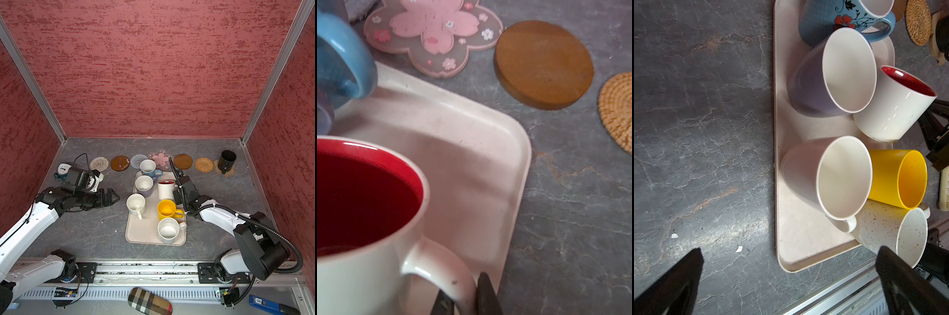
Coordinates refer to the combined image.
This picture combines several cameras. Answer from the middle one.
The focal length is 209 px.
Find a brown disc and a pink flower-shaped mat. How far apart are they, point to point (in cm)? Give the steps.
Brown disc: pixel (543, 64), depth ≈ 22.5 cm
Pink flower-shaped mat: pixel (431, 26), depth ≈ 23.8 cm
Difference across the image ≈ 13.1 cm
Depth difference = 23.8 − 22.5 = 1.3 cm
Distance = √(difference across the image² + depth difference²) = √(13.1² + 1.3²) = 13.2 cm
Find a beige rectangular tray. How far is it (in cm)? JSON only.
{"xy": [457, 139], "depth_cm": 19.6}
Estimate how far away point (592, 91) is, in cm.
23.4
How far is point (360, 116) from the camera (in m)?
0.19
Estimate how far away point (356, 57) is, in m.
0.11
